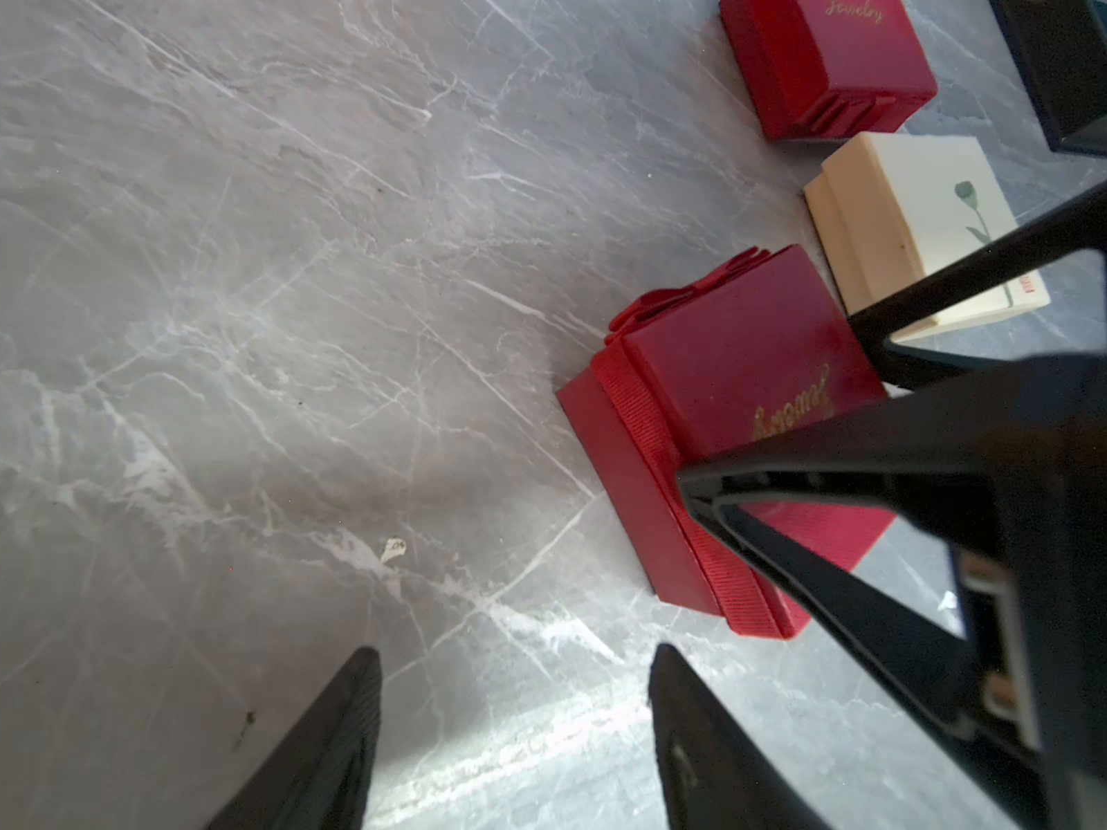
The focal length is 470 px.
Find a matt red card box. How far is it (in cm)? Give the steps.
Position in the image: (834, 67)
Edges: (741, 70), (930, 70)
Apparent size = 930 − 741 = 189 px
Physical size ≈ 9.2 cm
Distance = focal length × physical size ÷ apparent size = 470 × 9.2 ÷ 189 = 22.9 cm
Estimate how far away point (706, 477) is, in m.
0.11
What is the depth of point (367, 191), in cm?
16.8
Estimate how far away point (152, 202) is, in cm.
14.5
